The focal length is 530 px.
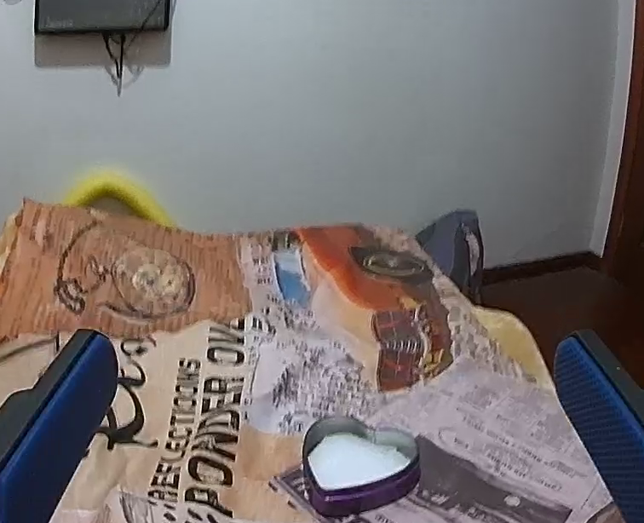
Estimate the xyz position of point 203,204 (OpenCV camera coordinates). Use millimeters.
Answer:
(-372, -172, 1607)

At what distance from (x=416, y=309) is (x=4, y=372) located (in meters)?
0.595

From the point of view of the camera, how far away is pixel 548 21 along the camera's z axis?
175.2 centimetres

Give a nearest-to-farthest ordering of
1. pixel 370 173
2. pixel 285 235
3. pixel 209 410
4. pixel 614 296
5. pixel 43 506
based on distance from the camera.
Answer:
pixel 43 506 < pixel 209 410 < pixel 285 235 < pixel 370 173 < pixel 614 296

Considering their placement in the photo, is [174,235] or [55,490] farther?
[174,235]

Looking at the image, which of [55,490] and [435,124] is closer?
[55,490]

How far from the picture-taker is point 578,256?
227.4cm

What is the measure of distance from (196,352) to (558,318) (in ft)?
5.604

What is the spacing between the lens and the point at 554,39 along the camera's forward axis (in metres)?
1.793

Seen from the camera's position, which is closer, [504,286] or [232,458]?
[232,458]

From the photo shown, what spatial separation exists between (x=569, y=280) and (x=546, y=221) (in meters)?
0.304

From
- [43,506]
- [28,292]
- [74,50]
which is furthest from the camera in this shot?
[74,50]

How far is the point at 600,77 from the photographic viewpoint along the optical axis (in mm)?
1943

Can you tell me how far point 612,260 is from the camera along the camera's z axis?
215.7cm

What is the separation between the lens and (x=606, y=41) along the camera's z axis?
1882mm

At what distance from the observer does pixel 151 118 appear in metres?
1.454

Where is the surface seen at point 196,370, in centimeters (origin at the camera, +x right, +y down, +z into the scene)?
(-13.1, 11.7, 53.5)

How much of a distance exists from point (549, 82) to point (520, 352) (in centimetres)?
154.4

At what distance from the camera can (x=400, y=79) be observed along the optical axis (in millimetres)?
1654

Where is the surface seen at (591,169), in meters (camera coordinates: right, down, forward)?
(1.216, -0.382, 2.116)

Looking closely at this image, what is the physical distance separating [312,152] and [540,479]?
4.532 ft

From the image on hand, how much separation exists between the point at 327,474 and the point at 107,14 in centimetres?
131.1

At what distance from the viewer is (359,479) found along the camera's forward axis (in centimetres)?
40.3
